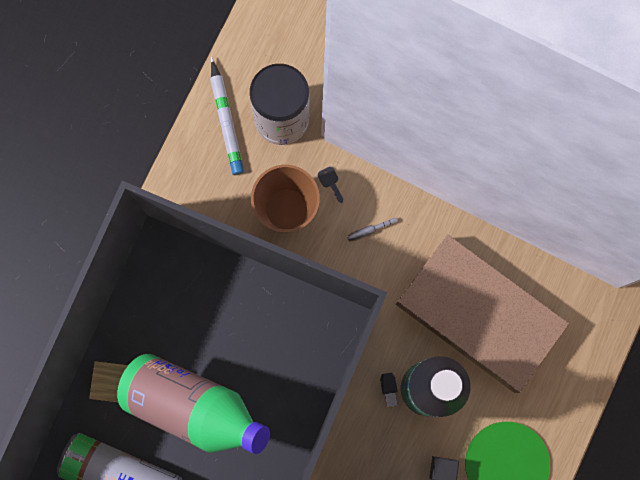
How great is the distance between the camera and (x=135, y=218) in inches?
51.74

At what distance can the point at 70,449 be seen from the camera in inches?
50.37

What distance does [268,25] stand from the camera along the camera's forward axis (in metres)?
1.409

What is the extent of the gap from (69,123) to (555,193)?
1.304 m

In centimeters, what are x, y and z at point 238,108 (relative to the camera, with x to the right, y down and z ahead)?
(-9.8, -15.9, 139.4)

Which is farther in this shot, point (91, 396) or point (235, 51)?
point (235, 51)

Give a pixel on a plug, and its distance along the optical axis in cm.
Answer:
[369, 230], 136.2 cm

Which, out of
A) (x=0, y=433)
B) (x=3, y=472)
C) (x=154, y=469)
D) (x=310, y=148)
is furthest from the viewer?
(x=0, y=433)

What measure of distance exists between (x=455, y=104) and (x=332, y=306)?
16.19 inches

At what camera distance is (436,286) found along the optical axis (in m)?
1.327

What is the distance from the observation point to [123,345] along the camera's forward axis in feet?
4.423

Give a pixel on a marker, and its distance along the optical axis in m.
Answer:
(226, 120), 1.376 m

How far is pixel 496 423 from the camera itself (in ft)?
4.388

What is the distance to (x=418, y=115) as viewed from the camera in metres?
1.098

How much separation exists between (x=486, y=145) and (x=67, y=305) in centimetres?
45.6

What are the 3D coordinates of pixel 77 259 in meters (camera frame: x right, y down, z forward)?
(-0.454, 0.036, 2.164)

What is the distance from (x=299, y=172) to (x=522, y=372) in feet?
1.116

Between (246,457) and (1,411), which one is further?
(1,411)

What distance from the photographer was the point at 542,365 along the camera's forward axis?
1.352 m
